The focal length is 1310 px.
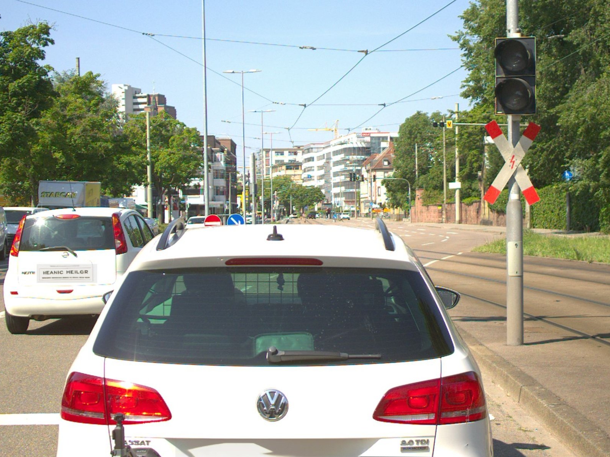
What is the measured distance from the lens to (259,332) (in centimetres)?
447

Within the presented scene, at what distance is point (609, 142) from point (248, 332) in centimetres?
5756

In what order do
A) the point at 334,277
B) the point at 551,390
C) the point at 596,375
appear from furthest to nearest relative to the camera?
the point at 596,375, the point at 551,390, the point at 334,277

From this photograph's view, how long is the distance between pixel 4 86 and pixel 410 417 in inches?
2049

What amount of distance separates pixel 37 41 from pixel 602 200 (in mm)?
27551

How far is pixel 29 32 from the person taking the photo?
54.6 metres

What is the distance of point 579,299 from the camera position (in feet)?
62.8

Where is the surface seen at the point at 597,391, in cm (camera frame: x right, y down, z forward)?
(216, 120, 965)

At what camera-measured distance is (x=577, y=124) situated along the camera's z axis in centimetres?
5458

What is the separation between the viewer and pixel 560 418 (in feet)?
29.0

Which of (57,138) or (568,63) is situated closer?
(568,63)

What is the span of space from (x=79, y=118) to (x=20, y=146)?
17.8 metres

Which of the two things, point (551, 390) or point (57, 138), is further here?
point (57, 138)

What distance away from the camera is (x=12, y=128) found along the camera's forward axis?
53.9 meters

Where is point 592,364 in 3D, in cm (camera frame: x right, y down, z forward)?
(249, 117, 1133)

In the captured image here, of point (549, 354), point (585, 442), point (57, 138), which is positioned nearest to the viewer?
point (585, 442)

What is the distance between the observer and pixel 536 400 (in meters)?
9.78

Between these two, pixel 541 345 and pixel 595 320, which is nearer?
pixel 541 345

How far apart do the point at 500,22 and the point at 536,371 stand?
48.2 metres

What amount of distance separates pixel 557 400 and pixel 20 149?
47.9 metres

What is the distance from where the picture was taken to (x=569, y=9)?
5710 centimetres

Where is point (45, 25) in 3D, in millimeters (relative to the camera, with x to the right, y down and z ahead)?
(-10962, -8542, 55287)

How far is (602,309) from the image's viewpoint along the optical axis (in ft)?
57.6
